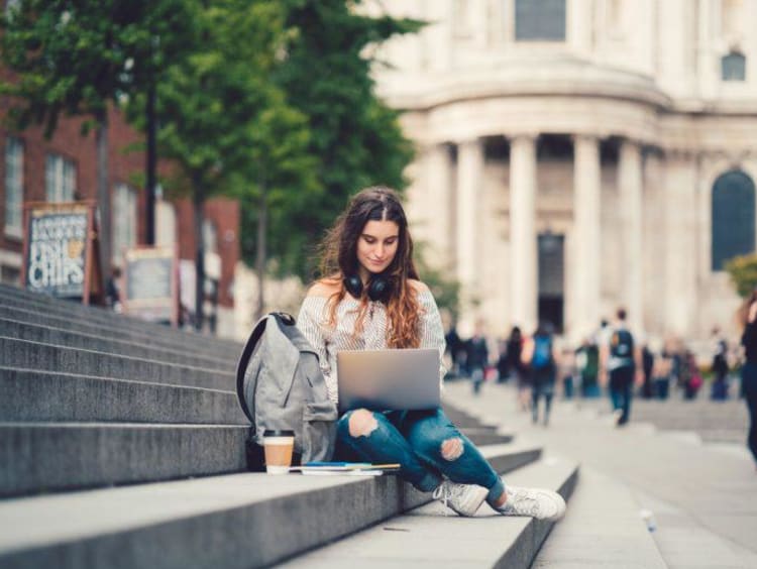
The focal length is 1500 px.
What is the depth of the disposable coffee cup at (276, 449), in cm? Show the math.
Endpoints: (278, 430), (278, 473)
True span ≈ 17.6 cm
Apparent span = 473 − 430 = 43 px
Depth = focal length × true span ÷ apparent span = 1500 × 17.6 ÷ 43 = 614.0 cm
